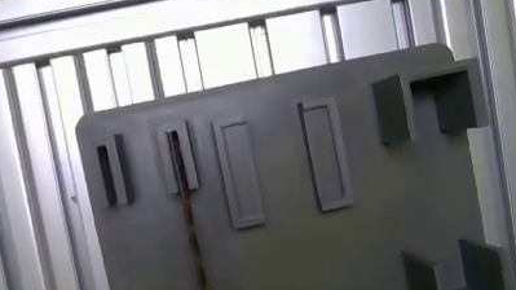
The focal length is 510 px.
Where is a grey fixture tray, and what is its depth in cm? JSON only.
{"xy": [331, 184], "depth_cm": 26.7}
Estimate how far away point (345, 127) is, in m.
0.271
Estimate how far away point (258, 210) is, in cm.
26.6
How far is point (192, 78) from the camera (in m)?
0.279
